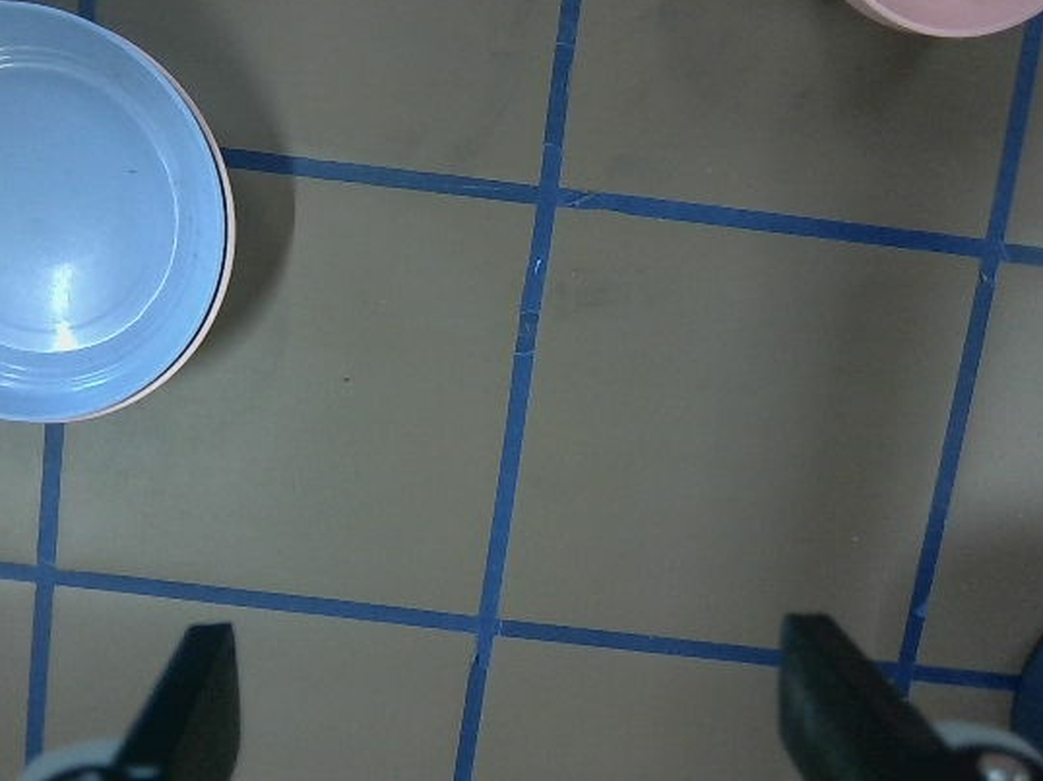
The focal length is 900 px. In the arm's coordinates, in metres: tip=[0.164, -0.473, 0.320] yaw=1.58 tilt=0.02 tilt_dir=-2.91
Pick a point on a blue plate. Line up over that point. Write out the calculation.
Blue plate: pixel (26, 229)
Going straight down, the gripper lands at: (464, 381)
Error right in the image ≈ -0.227 m
Error up in the image ≈ 0.085 m
Image right, in the arm's axes = (cos(yaw), sin(yaw)) = (cos(1.58), sin(1.58)) = (-0.009, 1.000)
Image up, in the arm's axes = (-sin(yaw), cos(yaw)) = (-1.000, -0.009)
Move = error right * image right + error up * image up = -0.227 * (-0.009, 1.000) + 0.085 * (-1.000, -0.009) = (-0.083, -0.228) m
Goal = tip + move = (0.164, -0.473) + (-0.083, -0.228) = (0.081, -0.701) m
Distance to move = sqrt((-0.083)^2 + (-0.228)^2) = 0.243 m
Lined up already (within 0.02 m)? 0.243 >= 0.02, so no
